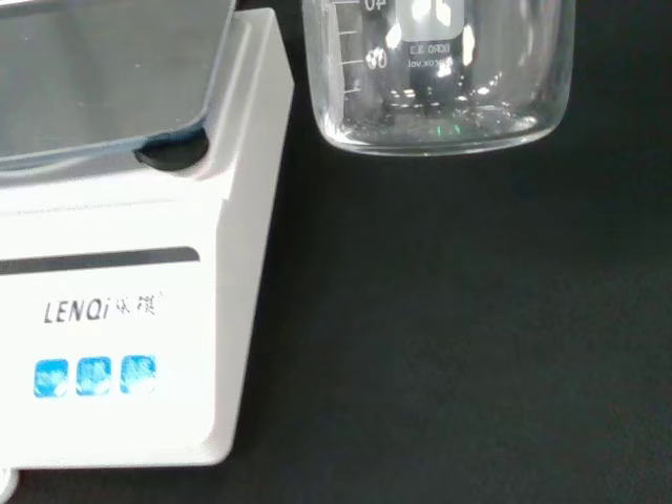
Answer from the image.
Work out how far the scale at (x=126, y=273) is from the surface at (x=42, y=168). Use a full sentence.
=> The estimated distance from the surface at (x=42, y=168) to the scale at (x=126, y=273) is 59 mm.
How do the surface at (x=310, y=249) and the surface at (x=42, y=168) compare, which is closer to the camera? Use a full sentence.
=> When the surface at (x=310, y=249) and the surface at (x=42, y=168) are compared by distance to the camera, the closer is the surface at (x=42, y=168).
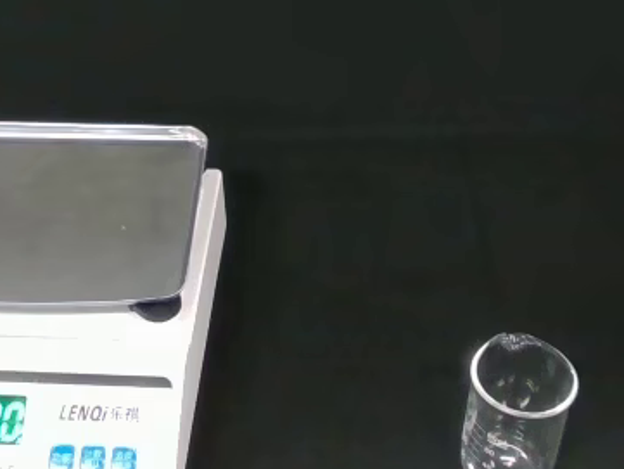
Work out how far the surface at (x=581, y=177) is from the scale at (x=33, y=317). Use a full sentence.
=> The estimated distance from the scale at (x=33, y=317) to the surface at (x=581, y=177) is 408 mm.
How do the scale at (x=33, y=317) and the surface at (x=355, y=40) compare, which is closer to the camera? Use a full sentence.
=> When the scale at (x=33, y=317) and the surface at (x=355, y=40) are compared by distance to the camera, the closer is the scale at (x=33, y=317).
